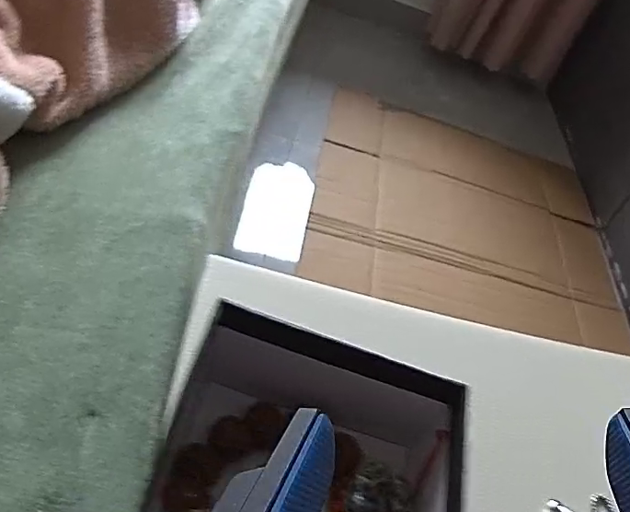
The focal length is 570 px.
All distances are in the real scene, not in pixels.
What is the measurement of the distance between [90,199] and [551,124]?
5.058 ft

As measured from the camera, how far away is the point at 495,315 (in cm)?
96.4

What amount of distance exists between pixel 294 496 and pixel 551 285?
106.9 cm

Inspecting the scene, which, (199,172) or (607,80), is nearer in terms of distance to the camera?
(199,172)

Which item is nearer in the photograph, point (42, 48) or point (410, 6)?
point (42, 48)

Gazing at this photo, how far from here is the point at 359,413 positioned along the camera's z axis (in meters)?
0.237

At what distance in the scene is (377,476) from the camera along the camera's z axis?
206 mm

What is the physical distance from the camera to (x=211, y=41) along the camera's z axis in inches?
18.04

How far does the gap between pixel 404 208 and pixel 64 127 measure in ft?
2.750

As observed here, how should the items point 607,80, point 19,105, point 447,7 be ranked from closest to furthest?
point 19,105 < point 607,80 < point 447,7

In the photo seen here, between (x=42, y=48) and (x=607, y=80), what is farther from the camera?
(x=607, y=80)

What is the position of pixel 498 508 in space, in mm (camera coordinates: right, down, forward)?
(83, 122, 242)

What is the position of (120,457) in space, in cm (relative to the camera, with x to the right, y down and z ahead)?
(-8.7, 8.2, 22.2)

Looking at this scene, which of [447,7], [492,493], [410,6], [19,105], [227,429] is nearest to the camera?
[227,429]

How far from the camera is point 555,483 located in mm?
257

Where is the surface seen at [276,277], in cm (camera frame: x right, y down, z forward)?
(-2.1, 1.1, 30.6)

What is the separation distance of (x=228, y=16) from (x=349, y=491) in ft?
1.444

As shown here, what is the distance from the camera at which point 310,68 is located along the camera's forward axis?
4.486ft

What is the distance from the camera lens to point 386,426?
0.239 meters

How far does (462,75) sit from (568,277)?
776 millimetres

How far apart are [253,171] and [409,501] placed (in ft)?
2.917

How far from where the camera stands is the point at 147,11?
1.242ft

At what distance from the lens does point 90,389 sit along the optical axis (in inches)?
9.26
